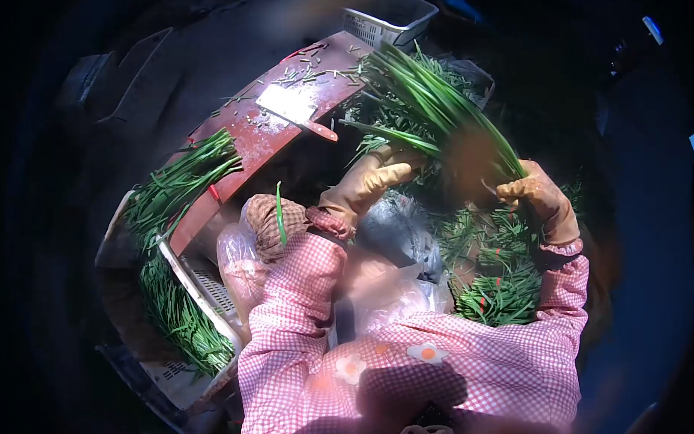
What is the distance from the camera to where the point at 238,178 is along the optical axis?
0.56m

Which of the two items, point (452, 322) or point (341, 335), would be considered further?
point (341, 335)

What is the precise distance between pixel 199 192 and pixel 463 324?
2.166 ft

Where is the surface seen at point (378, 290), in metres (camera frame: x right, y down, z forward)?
(0.056, 0.129, 0.392)

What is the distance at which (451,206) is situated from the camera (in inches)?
35.26

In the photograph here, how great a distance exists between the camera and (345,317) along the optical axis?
0.35 m

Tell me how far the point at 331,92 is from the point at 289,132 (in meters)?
0.18

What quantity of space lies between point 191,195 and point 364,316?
530 millimetres

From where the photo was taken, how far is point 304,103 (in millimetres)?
597

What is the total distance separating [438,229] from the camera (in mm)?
876

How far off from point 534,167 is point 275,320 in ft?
1.44

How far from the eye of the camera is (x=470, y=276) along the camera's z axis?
868mm

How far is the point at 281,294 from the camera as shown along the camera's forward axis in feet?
0.96

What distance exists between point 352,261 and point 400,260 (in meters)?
0.25

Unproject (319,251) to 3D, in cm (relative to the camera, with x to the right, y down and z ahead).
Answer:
(-3.8, 4.8, 31.7)

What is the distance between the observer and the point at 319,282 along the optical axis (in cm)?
31.7

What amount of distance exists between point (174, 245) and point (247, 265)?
0.30m

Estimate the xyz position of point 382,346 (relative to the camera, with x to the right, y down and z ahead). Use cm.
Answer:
(4.0, 15.4, 24.2)

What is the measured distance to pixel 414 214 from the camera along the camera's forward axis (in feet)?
2.66
